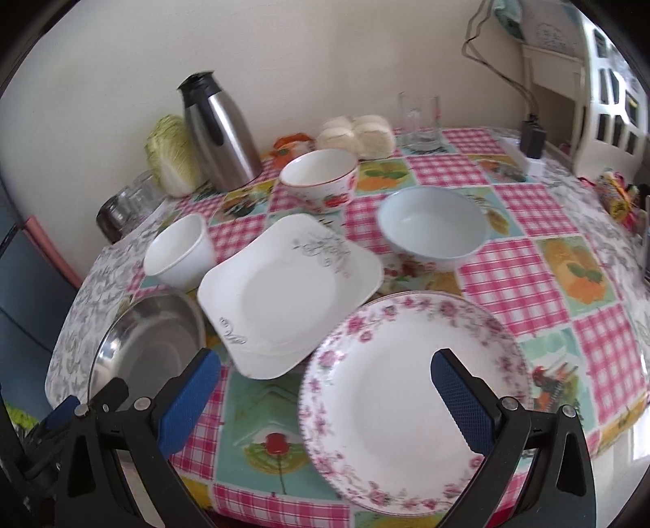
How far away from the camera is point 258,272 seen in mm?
298

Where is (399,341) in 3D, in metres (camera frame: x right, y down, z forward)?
(0.066, 0.054, 0.205)

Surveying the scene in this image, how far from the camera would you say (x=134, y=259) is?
0.433 m

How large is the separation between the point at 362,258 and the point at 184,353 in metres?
0.231

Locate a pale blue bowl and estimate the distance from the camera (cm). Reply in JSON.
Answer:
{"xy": [432, 229], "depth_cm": 25.2}

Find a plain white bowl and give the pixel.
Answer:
[178,252]

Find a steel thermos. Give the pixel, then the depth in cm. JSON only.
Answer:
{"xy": [219, 130], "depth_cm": 35.5}

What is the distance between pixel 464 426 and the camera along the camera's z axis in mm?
68

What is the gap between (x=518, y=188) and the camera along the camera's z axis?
0.300 m

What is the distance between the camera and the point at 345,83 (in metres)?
0.468

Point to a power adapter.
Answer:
[532,137]

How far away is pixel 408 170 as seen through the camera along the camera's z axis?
37.6cm

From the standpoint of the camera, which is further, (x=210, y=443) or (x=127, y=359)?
(x=127, y=359)

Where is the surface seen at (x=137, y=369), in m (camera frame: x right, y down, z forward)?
(-0.254, 0.123, 0.252)

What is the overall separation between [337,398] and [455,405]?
12.4 centimetres

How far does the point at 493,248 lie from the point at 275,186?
37.8 centimetres

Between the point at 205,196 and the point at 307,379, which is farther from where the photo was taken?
the point at 205,196

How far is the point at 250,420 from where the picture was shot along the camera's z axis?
7.55 inches

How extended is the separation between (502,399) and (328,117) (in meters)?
0.664

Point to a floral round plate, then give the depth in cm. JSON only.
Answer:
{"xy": [410, 398], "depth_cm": 17.3}

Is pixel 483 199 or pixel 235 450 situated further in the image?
pixel 483 199

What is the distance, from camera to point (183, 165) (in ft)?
1.524

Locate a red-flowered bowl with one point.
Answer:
(320, 178)
